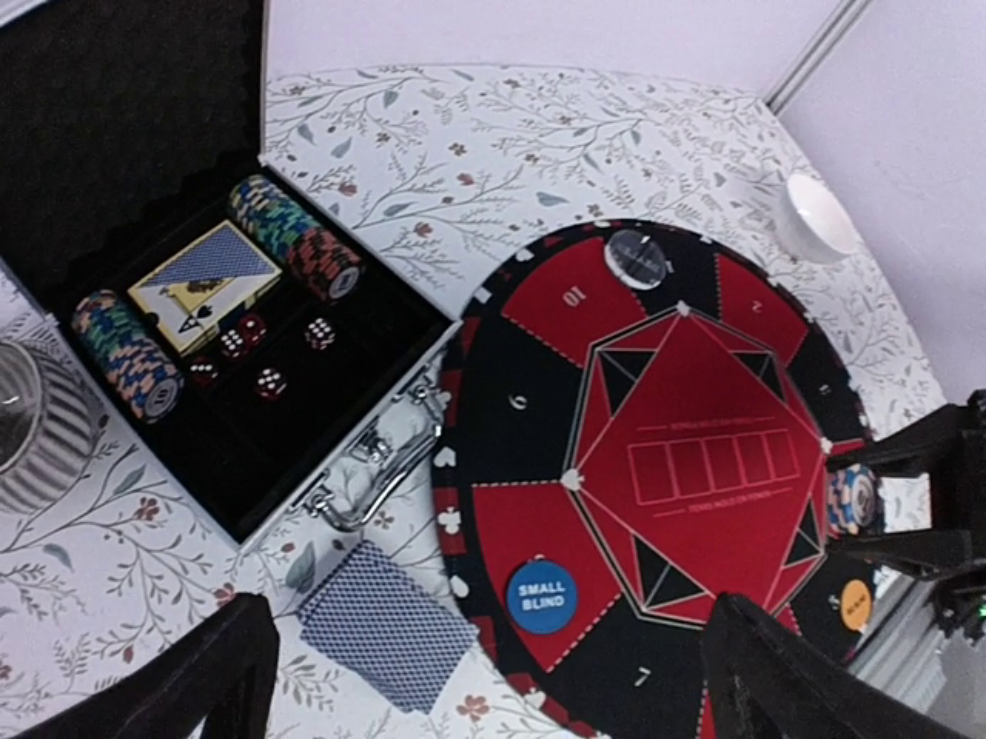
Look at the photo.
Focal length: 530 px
> Is it correct to say that the blue button seen at x=543, y=596 sits farther from the camera than the striped grey cup?
yes
> Sliding a ruler held flat across the picture from its top edge downward, which of the blue button seen at x=543, y=596 or the striped grey cup does the ruler reach first?
the striped grey cup
> Picture a shutter sliding up over the image from the bottom. Which gets covered first: the striped grey cup or the blue button seen at x=543, y=596?
the blue button
> From the camera's view, does putting your hand on the right side of the blue button seen at x=543, y=596 and pushing move the blue button seen at x=543, y=596 toward the striped grey cup?
yes
> In a left-to-right mirrored copy of this picture, which half holds the striped grey cup: right or left?
right
> Would the blue button seen at x=543, y=596 need a longer hook than the striped grey cup to pull it in to the camera?
yes
